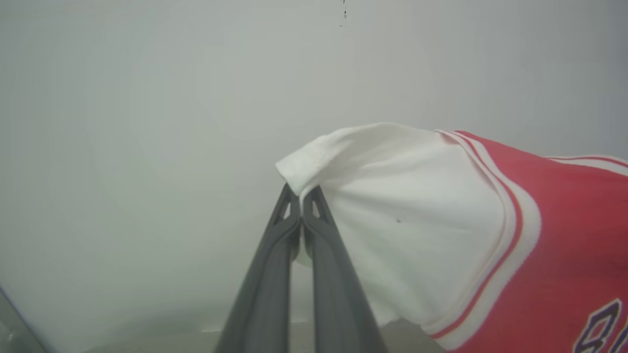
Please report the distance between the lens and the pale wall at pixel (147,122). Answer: 16.6 inches
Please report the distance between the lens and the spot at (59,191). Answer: 17.8 inches
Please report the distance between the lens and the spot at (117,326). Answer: 22.0 inches
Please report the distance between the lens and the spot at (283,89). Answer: 16.4 inches
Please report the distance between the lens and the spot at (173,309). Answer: 21.7 inches
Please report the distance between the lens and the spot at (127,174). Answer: 17.7 inches
